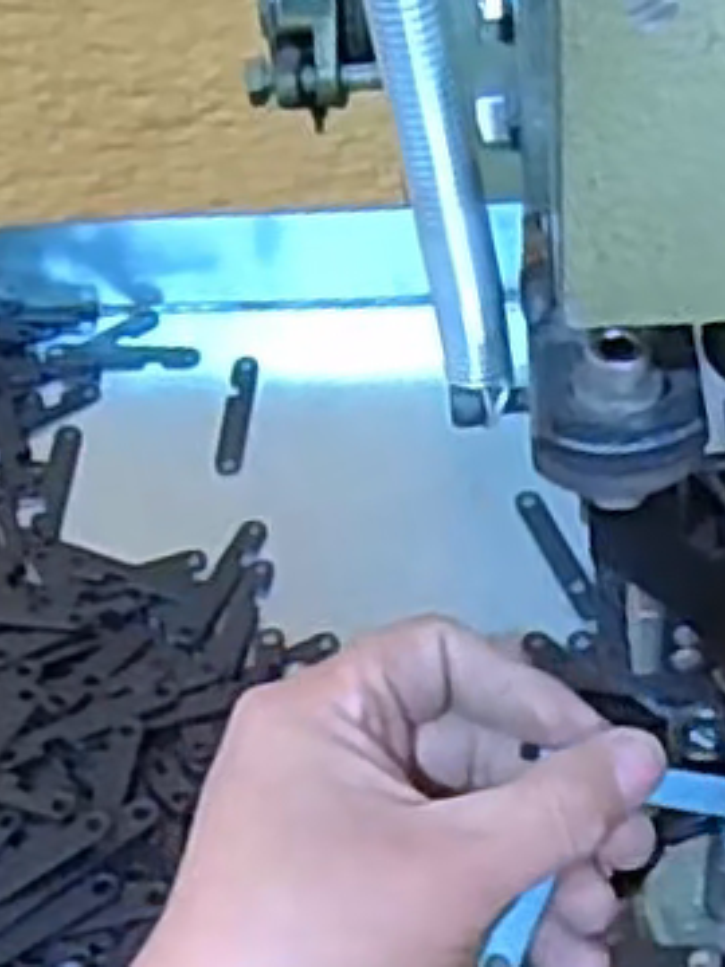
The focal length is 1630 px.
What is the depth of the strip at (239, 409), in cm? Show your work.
Edge pixels: (248, 356), (225, 476)
Real span: about 4.0 cm
Span in pixels = sqrt((248 - 225)^2 + (476 - 356)^2) = 122 px
Depth = focal length * real span / span in pixels = 1630 * 4.0 / 122 = 53.4 cm
